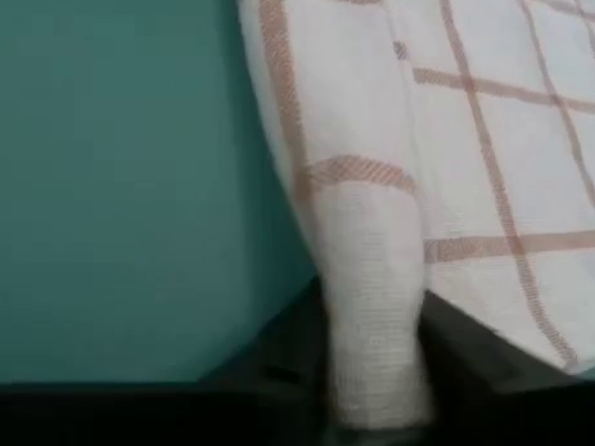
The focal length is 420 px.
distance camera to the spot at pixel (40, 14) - 3.6 in
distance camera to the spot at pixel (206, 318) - 3.6 in
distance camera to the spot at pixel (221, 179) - 3.9 in
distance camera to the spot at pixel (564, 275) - 5.1 in
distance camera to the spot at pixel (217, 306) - 3.6 in
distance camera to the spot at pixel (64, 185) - 3.4 in
